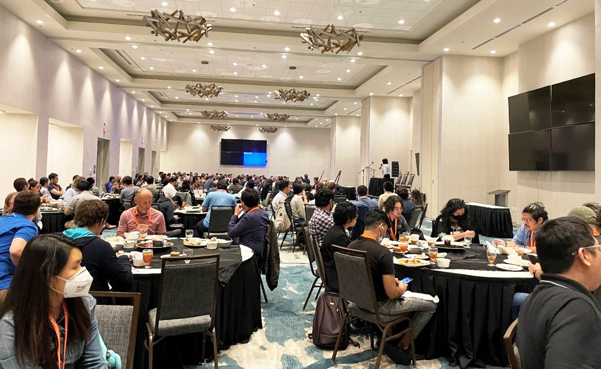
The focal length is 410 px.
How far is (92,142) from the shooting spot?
592 inches

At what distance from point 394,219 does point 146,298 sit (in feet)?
10.5

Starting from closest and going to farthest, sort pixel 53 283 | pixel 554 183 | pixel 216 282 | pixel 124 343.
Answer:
pixel 53 283 → pixel 124 343 → pixel 216 282 → pixel 554 183

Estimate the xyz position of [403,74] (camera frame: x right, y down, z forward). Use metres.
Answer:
(3.84, -4.09, 15.42)

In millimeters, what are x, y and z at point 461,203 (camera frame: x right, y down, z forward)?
(1913, 224, 4906)

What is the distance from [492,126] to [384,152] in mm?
7020

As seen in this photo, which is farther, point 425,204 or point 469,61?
point 469,61

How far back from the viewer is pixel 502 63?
1308 centimetres

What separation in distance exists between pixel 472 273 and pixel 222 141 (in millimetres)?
28619

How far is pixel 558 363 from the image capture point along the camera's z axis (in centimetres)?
129

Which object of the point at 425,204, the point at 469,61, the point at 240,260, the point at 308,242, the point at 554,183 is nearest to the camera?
the point at 240,260

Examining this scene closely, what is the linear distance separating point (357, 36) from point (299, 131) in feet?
74.5

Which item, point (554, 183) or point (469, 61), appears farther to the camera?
point (469, 61)

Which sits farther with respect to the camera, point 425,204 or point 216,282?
point 425,204

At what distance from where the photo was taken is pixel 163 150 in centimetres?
2900

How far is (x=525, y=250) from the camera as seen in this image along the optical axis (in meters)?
4.02

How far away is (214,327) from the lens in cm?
305

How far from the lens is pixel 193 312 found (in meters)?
2.94

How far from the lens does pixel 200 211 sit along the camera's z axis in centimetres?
783

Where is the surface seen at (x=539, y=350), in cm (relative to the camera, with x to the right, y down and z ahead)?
(81, 56, 140)

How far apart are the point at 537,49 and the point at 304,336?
10630 mm

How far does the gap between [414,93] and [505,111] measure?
623 centimetres

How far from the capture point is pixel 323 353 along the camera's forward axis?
3.56 metres
